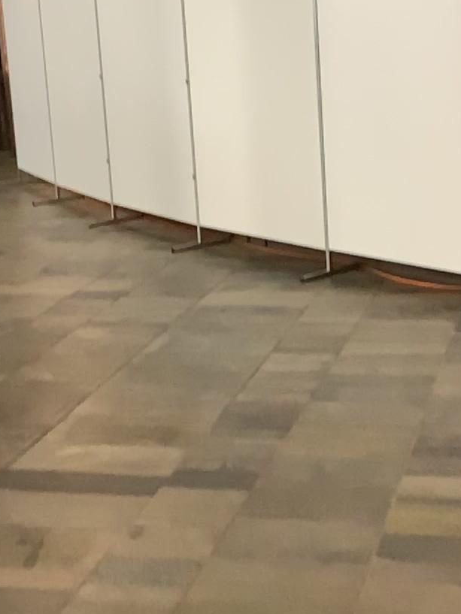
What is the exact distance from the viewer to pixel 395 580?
128 inches

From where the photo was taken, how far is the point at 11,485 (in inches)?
159

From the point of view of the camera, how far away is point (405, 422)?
170 inches

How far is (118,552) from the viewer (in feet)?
11.5
